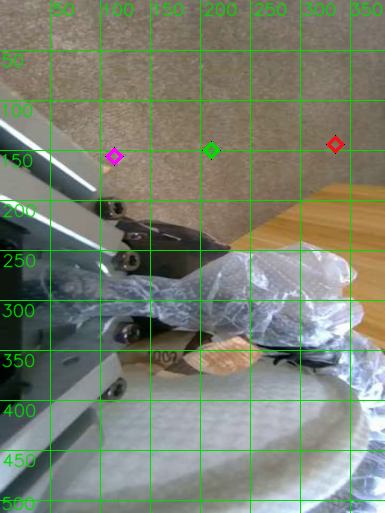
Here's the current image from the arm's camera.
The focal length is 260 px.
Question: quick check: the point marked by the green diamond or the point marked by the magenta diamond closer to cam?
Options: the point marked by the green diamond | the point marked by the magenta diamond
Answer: the point marked by the magenta diamond

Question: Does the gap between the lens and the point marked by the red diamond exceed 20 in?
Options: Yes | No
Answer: Yes

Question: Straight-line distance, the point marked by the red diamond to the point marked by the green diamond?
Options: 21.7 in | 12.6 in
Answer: 12.6 in

